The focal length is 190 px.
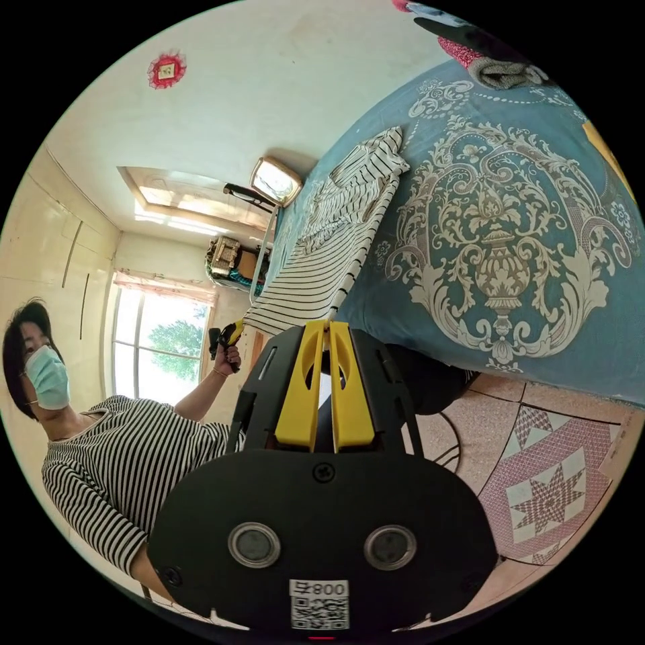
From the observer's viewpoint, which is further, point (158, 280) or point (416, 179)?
point (158, 280)

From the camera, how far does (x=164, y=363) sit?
2985mm

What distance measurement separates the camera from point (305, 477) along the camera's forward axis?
0.142 ft

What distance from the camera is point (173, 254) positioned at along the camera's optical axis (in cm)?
263.1

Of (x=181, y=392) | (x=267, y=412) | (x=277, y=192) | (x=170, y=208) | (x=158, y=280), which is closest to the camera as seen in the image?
(x=267, y=412)

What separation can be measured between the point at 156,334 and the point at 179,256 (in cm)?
154.7

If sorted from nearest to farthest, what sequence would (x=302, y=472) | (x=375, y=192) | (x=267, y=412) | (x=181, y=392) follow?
(x=302, y=472) < (x=267, y=412) < (x=375, y=192) < (x=181, y=392)

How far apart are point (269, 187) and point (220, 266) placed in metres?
1.63

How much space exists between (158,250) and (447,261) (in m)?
4.07

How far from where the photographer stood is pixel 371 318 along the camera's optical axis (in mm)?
359

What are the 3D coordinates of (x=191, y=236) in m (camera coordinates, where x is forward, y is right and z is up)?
(2.506, -2.199, 1.543)

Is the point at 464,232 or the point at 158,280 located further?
the point at 158,280

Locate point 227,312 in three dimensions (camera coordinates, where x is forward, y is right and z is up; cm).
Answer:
(326.3, -175.9, 28.4)

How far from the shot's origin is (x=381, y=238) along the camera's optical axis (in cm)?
37.1

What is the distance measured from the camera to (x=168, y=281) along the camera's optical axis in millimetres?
2641

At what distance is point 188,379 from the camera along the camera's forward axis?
3225 mm

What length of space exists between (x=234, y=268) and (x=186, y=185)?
1.45 meters

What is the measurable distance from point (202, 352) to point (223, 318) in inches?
30.68

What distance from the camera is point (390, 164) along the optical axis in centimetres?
35.7

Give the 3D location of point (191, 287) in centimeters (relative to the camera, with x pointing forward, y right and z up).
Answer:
(286.6, -232.4, 71.6)

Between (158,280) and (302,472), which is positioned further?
(158,280)

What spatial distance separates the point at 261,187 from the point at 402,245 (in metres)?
1.43

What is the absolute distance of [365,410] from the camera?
6.8 cm
